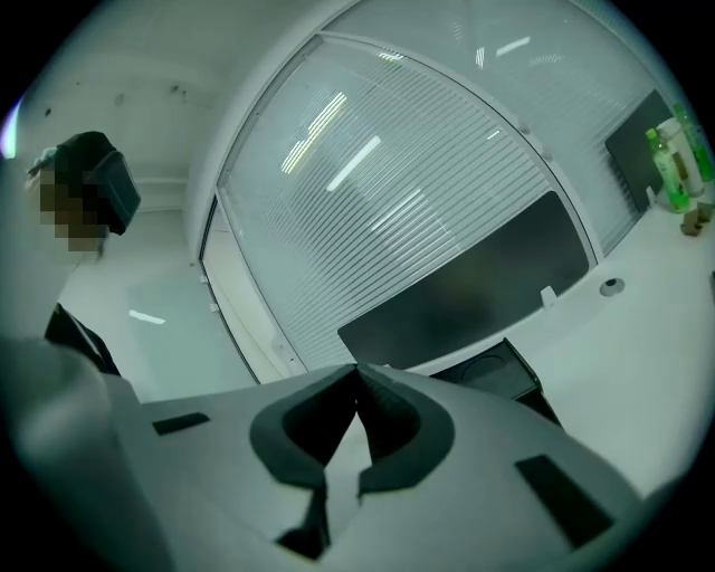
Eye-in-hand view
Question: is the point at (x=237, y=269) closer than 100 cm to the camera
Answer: Nope

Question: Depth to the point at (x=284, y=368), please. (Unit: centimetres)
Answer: 181.2

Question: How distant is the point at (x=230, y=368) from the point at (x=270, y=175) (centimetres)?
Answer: 157.7

